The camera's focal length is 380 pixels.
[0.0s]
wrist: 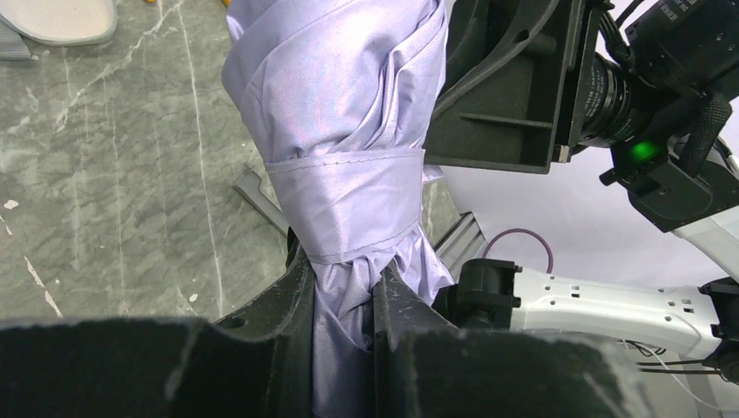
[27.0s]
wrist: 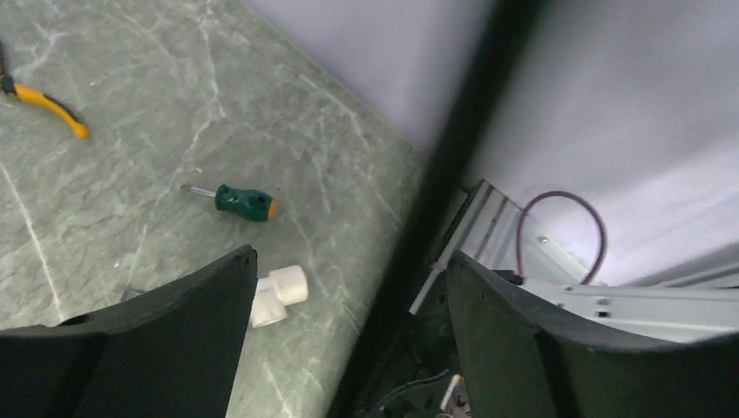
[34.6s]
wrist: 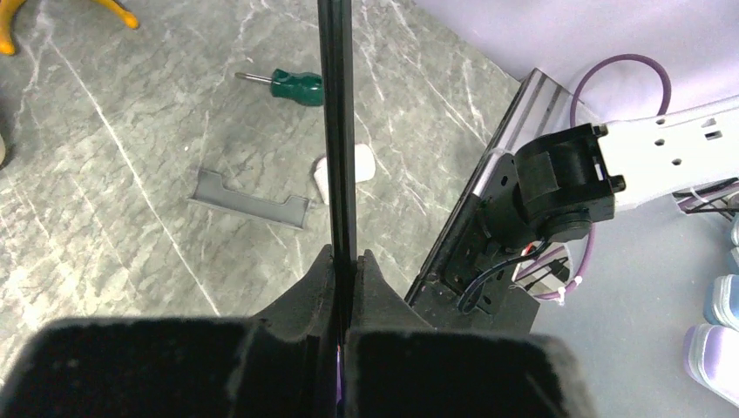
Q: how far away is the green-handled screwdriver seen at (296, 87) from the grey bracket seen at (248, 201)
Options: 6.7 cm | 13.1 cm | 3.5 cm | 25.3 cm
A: 13.1 cm
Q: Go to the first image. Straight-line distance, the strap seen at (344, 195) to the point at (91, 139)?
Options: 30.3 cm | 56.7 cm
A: 30.3 cm
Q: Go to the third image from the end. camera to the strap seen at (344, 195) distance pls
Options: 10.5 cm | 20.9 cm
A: 10.5 cm
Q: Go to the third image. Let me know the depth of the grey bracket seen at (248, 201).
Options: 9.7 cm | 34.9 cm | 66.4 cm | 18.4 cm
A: 34.9 cm
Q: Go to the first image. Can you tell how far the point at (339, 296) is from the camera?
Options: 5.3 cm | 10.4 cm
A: 10.4 cm
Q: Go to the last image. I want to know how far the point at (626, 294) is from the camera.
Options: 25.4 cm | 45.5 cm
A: 45.5 cm
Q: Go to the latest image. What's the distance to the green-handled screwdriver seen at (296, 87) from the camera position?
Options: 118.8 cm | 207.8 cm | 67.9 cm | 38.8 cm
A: 38.8 cm
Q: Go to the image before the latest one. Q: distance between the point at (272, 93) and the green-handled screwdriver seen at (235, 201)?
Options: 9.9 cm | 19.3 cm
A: 19.3 cm
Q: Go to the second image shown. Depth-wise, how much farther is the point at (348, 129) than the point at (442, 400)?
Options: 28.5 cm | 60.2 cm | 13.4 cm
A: 13.4 cm
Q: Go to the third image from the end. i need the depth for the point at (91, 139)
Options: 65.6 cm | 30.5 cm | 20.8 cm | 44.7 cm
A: 30.5 cm
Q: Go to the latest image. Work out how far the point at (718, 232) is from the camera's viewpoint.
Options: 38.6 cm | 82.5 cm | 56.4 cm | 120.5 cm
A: 56.4 cm
